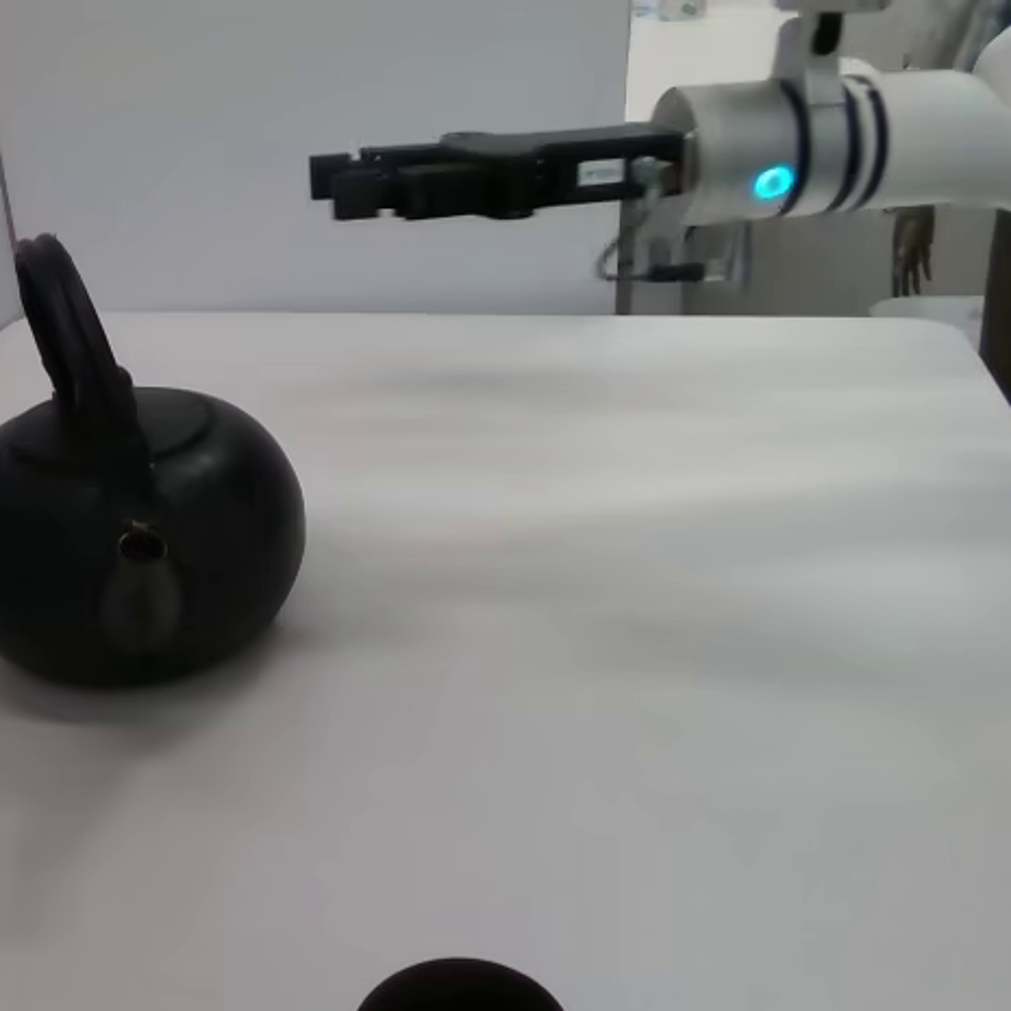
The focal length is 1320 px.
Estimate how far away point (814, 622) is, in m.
0.502
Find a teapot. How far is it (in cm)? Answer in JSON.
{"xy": [51, 516], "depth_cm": 44.3}
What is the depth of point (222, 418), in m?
0.485
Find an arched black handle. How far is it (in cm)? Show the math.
Location: (94, 392)
Opposite edges: (29, 239), (134, 485)
Span in the image = √((134 - 29)² + (485 - 239)²) = 267 px
Actual span ≈ 9.0 cm
Depth = focal length × actual span / span in the image = 1320 × 9.0 / 267 = 44.5 cm
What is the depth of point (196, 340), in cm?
84.9
